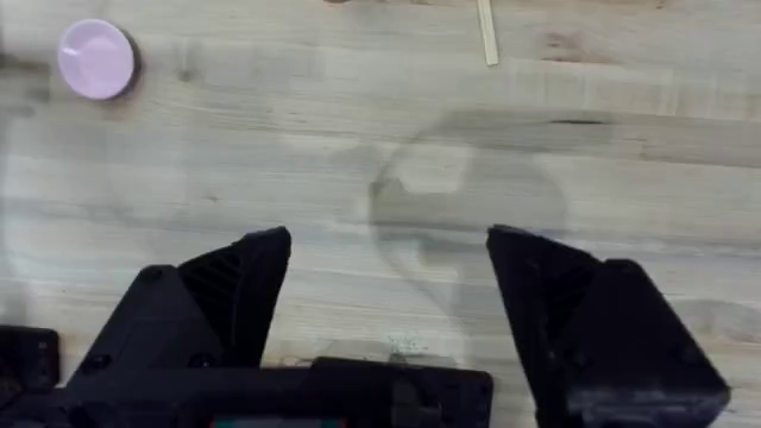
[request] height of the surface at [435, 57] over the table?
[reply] 0 millimeters
